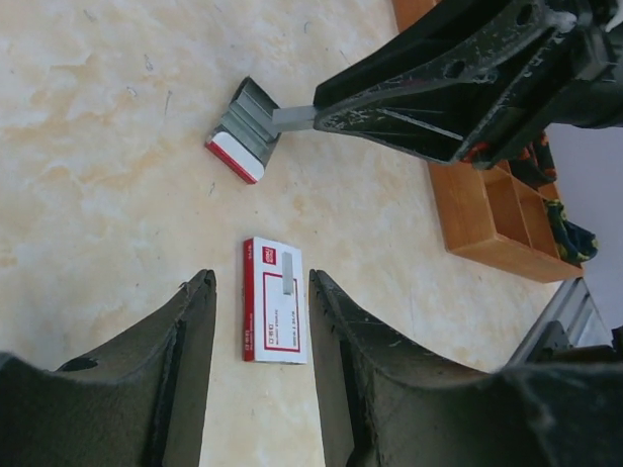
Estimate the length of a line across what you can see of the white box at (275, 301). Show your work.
Real span ≈ 6.7 cm
Edge pixels: (275, 241), (276, 361)
Span in pixels = √((276 − 275)² + (361 − 241)²) = 120 px
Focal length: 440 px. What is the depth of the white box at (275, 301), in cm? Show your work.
Distance from the camera = focal length × real span / span in pixels = 440 × 6.7 / 120 = 24.6 cm
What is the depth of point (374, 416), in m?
0.064
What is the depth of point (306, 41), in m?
0.377
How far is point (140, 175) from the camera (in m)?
0.226
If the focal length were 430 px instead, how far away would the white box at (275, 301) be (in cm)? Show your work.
Distance from the camera = focal length × real span / span in pixels = 430 × 6.7 / 120 = 24.0 cm
